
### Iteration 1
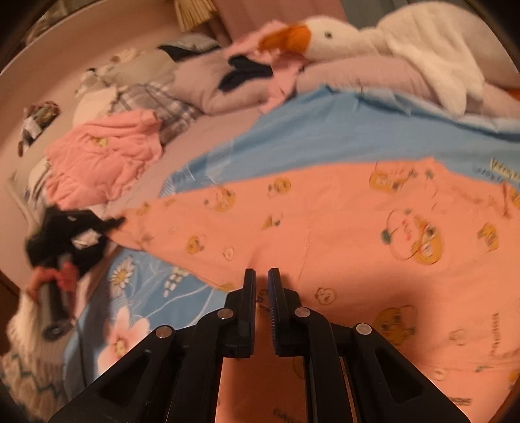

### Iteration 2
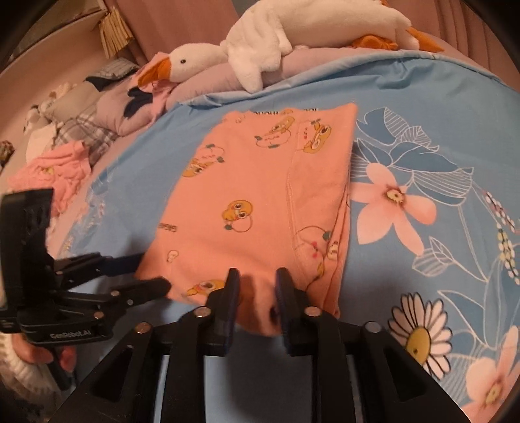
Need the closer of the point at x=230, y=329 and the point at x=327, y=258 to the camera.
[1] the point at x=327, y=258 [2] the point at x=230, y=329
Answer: 2
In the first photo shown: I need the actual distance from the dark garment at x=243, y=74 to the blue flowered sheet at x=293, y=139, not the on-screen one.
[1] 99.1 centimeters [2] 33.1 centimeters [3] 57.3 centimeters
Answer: 2
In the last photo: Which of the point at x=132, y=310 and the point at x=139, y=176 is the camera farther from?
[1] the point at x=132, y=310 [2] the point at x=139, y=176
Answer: 2
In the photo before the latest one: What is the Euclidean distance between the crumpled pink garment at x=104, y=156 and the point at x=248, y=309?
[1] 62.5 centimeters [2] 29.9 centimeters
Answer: 1
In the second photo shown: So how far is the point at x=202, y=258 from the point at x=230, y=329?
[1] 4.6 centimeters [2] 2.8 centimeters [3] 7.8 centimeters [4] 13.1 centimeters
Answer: 3
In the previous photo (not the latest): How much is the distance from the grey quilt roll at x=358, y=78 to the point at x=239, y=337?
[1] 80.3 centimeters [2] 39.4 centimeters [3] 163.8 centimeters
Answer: 2
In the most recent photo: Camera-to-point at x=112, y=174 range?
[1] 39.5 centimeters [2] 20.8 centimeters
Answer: 1
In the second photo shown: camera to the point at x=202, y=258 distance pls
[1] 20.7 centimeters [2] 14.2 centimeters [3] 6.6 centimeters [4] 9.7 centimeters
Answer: 2
